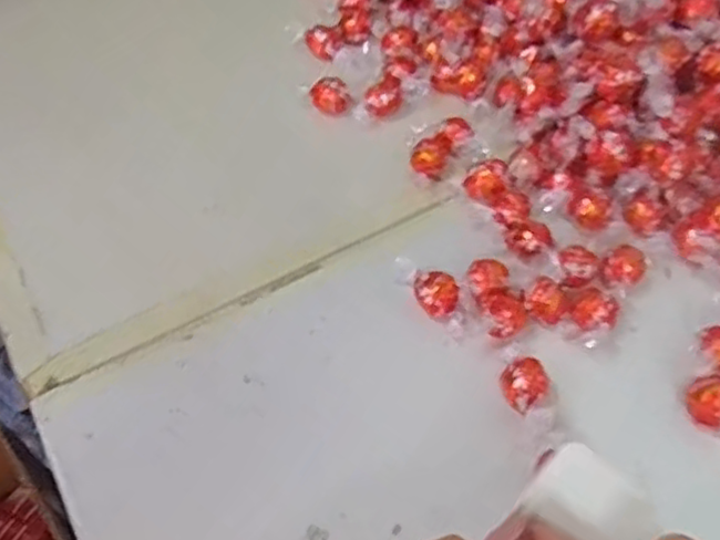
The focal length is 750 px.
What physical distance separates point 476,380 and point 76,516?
9.73 inches

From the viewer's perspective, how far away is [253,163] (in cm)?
58.8

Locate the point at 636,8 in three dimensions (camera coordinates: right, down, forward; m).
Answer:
(0.204, -0.193, 0.550)

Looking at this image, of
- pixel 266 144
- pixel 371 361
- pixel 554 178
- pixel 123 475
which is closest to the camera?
pixel 123 475

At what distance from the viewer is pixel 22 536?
3.260 feet

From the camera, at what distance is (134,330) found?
1.641 ft

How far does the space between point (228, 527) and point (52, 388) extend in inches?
5.94

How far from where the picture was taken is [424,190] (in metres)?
0.558

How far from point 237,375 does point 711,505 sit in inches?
11.31

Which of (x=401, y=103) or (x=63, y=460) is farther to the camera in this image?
(x=401, y=103)

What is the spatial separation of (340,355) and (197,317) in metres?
0.102

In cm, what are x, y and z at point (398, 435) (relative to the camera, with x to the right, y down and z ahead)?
(2.3, 10.0, 45.1)

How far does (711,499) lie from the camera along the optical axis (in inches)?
16.18

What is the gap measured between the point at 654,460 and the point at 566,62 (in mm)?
306

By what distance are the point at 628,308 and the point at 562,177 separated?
0.352 ft

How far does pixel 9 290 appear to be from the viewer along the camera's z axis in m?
0.518

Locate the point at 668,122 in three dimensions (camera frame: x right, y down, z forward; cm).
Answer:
(20.7, -9.9, 50.0)

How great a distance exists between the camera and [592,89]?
0.523 m

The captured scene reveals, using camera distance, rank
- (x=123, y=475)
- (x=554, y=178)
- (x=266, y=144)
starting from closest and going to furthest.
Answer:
(x=123, y=475)
(x=554, y=178)
(x=266, y=144)

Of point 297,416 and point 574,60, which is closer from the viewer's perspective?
point 297,416

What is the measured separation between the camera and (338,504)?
426 millimetres

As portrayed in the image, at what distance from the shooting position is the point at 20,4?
715mm

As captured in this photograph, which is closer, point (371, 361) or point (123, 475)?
point (123, 475)
